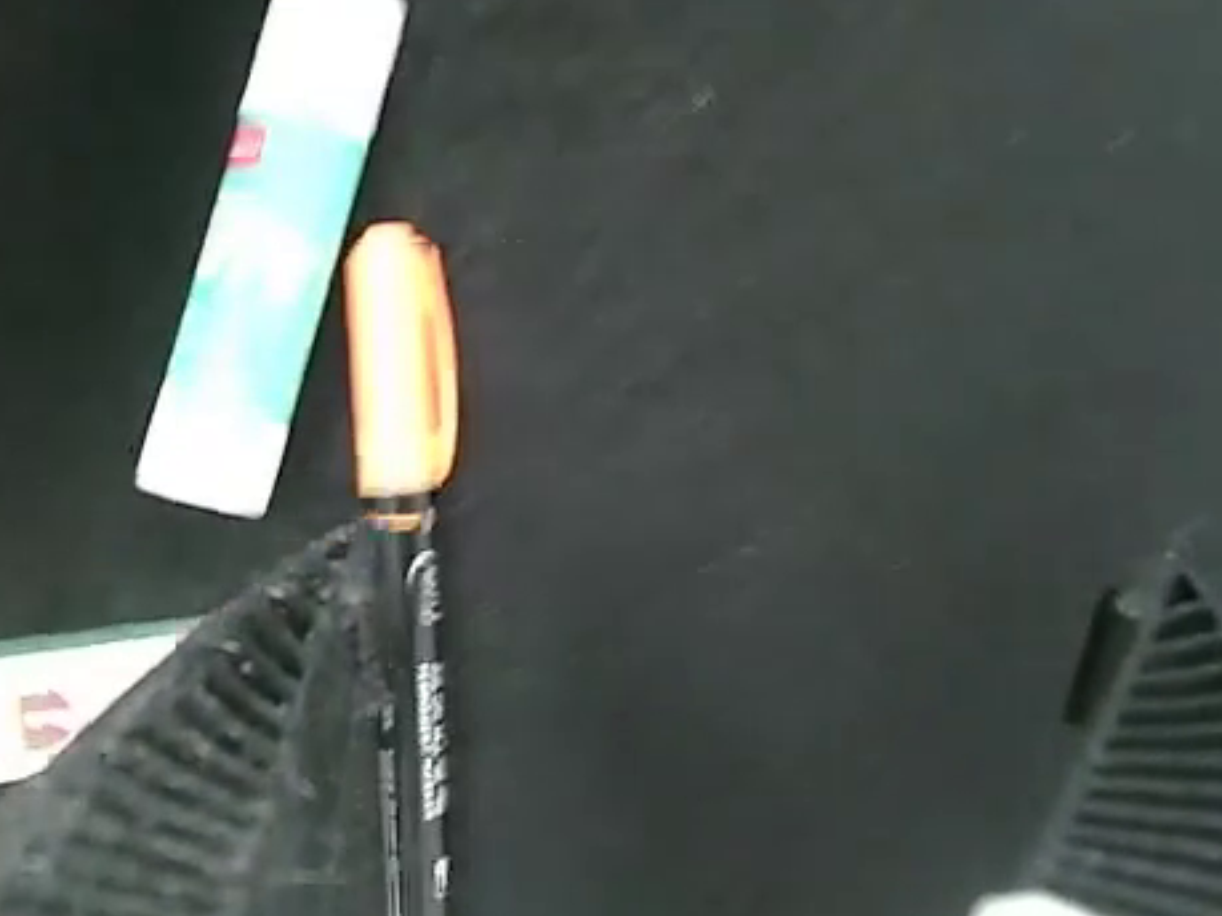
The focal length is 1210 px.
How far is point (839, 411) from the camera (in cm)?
22.2
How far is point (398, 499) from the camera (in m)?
0.195
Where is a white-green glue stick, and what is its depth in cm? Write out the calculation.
Location: (272, 267)
Edges: (211, 218), (339, 255)
Size in the image = √((339 - 211)² + (255 - 218)²) = 133 px
Real size ≈ 2.0 cm
Depth = focal length · real size / size in the image = 1210 · 2.0 / 133 = 18.2 cm
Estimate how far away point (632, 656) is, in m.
0.211
